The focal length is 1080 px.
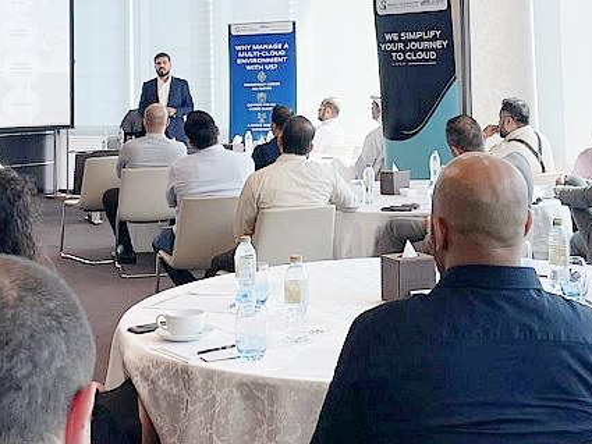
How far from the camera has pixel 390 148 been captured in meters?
9.47

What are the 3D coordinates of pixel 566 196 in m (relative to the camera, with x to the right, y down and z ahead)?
(1.50, -0.14, 5.87)

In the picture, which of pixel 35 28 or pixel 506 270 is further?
pixel 35 28

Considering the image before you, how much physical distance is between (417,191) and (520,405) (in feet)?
18.0

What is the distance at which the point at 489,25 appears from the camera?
9751mm

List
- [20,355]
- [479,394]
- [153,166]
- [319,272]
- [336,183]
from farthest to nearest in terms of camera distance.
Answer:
1. [153,166]
2. [336,183]
3. [319,272]
4. [479,394]
5. [20,355]

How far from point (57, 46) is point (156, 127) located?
4941 millimetres

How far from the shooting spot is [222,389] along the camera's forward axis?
2.67m

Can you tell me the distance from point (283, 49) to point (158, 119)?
14.9 ft

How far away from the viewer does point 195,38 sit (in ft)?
49.7

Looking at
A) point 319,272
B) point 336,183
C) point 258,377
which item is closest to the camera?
point 258,377

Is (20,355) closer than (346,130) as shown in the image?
Yes

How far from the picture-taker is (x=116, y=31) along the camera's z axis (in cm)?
1591

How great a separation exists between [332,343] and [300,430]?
0.43 meters

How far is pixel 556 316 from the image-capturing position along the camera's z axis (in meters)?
1.98

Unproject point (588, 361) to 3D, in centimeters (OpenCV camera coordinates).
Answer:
(55, 26, 198)

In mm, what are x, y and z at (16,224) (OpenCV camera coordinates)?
(-768, 7, 3033)

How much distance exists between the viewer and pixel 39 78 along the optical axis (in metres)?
13.5

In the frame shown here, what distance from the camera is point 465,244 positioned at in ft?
6.91

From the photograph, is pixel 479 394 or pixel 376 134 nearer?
pixel 479 394

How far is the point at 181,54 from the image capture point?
1534cm

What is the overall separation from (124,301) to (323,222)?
2457 mm

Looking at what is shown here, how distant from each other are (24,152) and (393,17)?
750 cm
